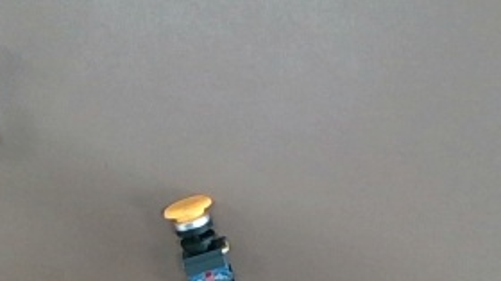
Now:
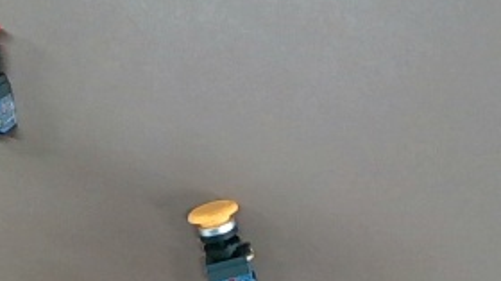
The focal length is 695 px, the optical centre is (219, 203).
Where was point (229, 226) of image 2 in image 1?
[204, 220]
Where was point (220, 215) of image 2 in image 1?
[195, 210]
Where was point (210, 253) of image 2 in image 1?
[186, 247]
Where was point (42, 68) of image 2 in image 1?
[18, 74]
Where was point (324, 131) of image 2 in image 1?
[293, 126]
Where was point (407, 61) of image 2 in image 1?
[369, 56]
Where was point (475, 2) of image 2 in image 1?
out of view
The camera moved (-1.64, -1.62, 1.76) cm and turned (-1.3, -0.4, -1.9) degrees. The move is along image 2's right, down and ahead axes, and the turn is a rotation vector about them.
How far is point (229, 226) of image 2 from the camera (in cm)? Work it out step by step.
Same point in image 1: (204, 220)
Lens distortion: small
With the camera's turn undone = (204, 220) rotated by (1.3, 0.4, 1.9) degrees = (209, 204)
Parallax in y = 204 - 226 = -22 px
Pixels from centre = 204 - 203 = 1 px
Depth = (focal length * move down - pixels from centre * move ahead) / parallax = (695 * (-1.62) - 1 * 1.76) / (-22) = (-1125.9 - 1.76) / (-22) = -1127.66 / (-22) = 51.3 cm
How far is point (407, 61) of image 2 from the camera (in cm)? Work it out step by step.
Same point in image 1: (369, 56)
Lens distortion: small
With the camera's turn undone = (369, 56) rotated by (1.3, 0.4, 1.9) degrees = (380, 44)
Parallax in x = 380 - 407 = -27 px
Pixels from centre = 380 - 219 = 161 px
Depth = (focal length * move right - pixels from centre * move ahead) / parallax = (695 * (-1.64) - 161 * 1.76) / (-27) = (-1139.8 - 283.36) / (-27) = -1423.16 / (-27) = 52.7 cm
